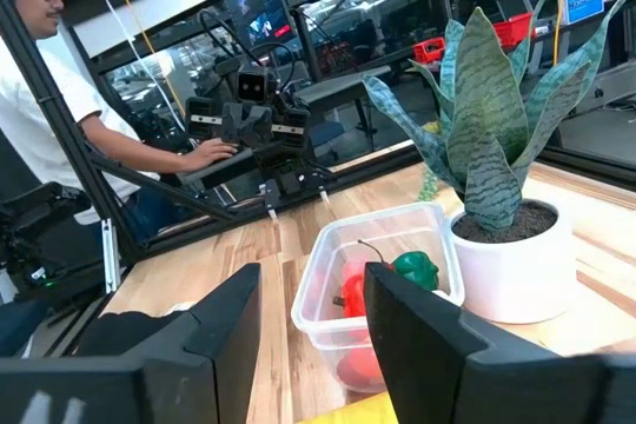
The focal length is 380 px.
> How far sideways must you move the gripper to be aligned with the white plant pot at (518,272) in centimeters? Answer in a sentence.
With respect to the gripper tips, the lateral displacement of the white plant pot at (518,272) is 17.1 centimetres right.
> How much farther forward along the approach axis is the white plant pot at (518,272) than the fingertips in centimeters? Answer in a sentence.
Moving straight along its axis, the tool tip reaches the level of the white plant pot at (518,272) after 16.3 centimetres.
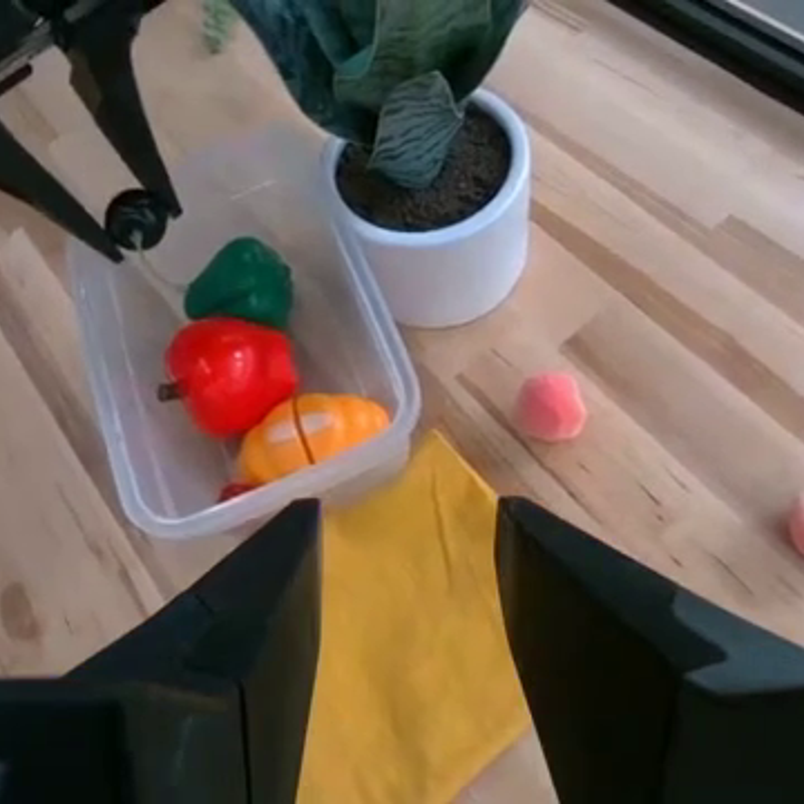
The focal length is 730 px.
> How far sideways must you move the gripper to be aligned with the white pot at (447,269) in centimeters? Answer in a sentence.
With respect to the gripper tips, the lateral displacement of the white pot at (447,269) is 3.2 centimetres right.
> How much farther forward along the approach axis is the white pot at (447,269) than the fingertips in centimeters? Answer in a sentence.
Moving straight along its axis, the tool tip reaches the level of the white pot at (447,269) after 22.9 centimetres.
